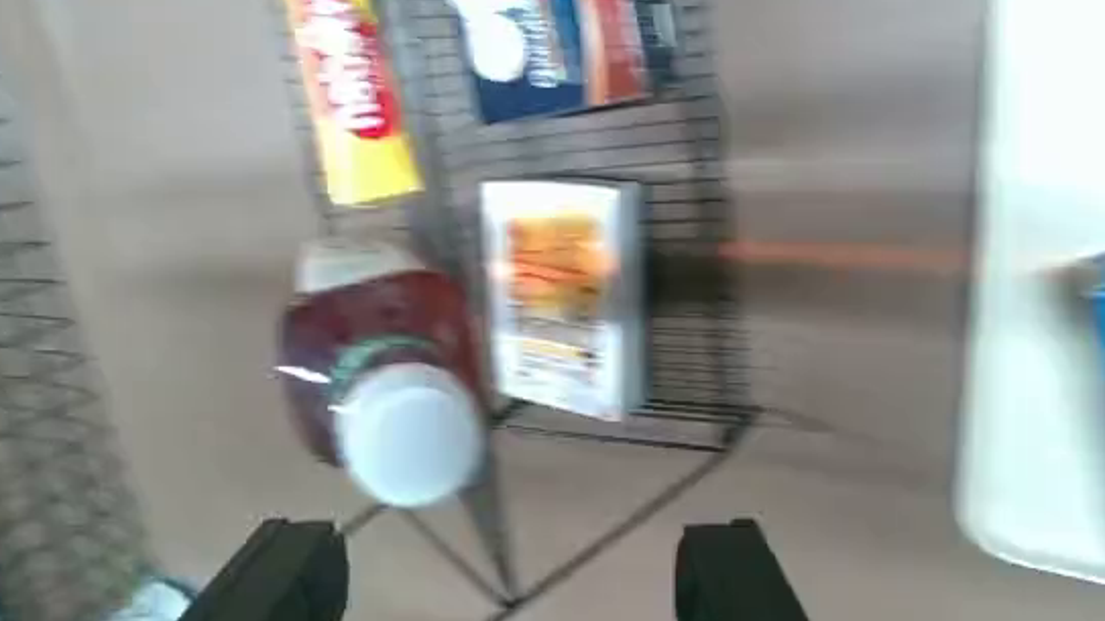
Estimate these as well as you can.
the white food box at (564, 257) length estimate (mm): 159
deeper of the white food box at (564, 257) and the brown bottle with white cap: white food box
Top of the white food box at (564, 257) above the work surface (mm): 52
